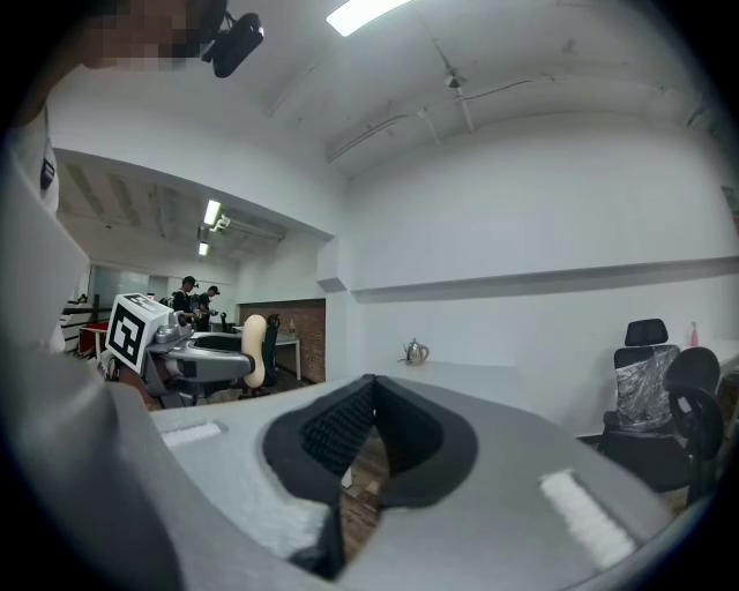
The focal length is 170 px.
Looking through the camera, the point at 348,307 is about 1908 millimetres away.
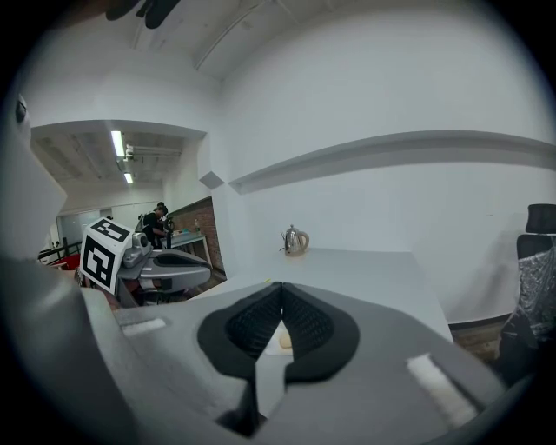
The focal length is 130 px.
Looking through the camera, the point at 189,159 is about 2236 millimetres away.
